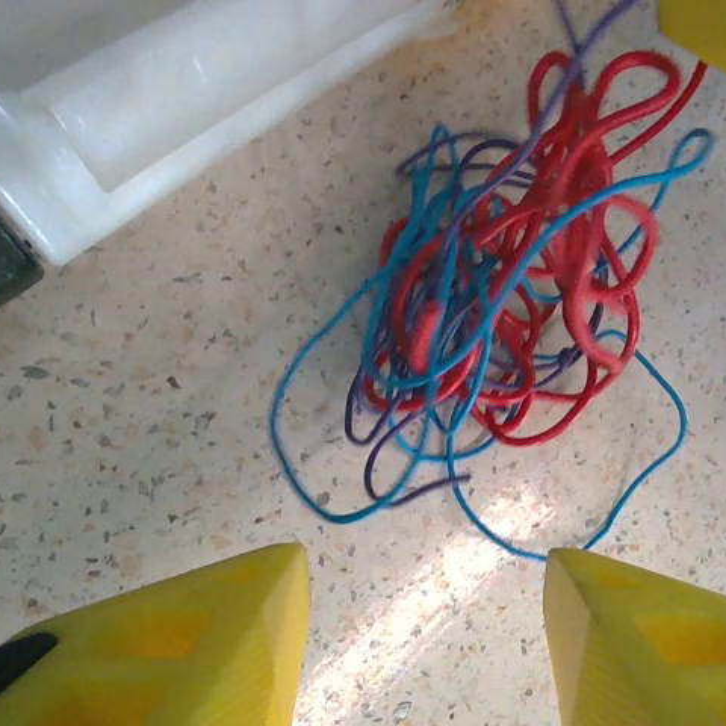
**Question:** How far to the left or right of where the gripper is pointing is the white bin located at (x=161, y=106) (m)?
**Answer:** From here, 0.051 m to the left.

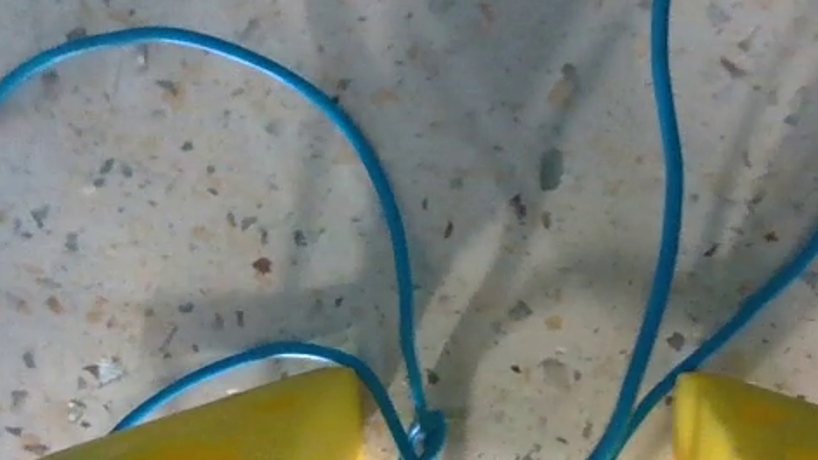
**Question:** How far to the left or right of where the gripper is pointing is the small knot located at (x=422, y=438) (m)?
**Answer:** From here, 0.013 m to the left.

